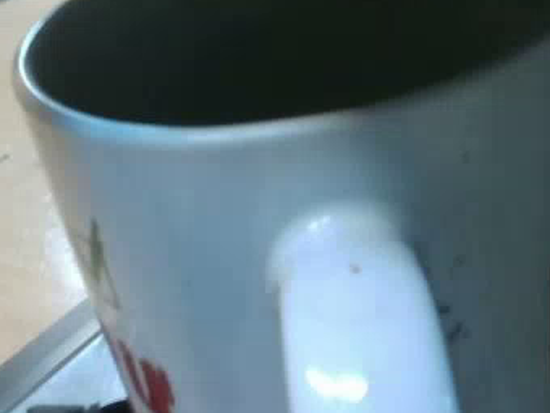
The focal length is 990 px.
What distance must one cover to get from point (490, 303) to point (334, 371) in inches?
1.61

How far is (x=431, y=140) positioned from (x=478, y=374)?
0.037 metres

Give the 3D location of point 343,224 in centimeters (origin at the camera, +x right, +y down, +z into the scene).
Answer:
(0.8, 0.2, 11.3)

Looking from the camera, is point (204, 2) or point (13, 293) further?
point (13, 293)

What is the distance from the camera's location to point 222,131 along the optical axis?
0.366 feet

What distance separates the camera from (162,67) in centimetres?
13.7

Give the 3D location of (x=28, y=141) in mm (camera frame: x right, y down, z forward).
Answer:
(-117, -31, 481)

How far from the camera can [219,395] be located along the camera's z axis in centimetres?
13.4

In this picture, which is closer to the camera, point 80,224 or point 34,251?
point 80,224

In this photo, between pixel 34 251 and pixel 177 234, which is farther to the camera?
pixel 34 251

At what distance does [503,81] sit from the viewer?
11.7 cm

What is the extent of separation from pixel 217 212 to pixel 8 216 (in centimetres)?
32.3

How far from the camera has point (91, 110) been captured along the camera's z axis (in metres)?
0.129

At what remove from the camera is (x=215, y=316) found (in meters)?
0.125

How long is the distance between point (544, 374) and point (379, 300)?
0.054 meters

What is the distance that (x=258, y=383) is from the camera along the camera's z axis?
0.128 meters

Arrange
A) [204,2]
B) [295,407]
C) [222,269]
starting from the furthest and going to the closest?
[204,2]
[222,269]
[295,407]

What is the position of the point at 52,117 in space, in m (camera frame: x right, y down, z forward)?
(-0.028, -0.011, 0.126)

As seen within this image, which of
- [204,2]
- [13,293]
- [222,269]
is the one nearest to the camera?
[222,269]

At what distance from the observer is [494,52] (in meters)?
0.123

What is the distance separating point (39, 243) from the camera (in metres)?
0.398

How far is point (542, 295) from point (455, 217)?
0.94 inches
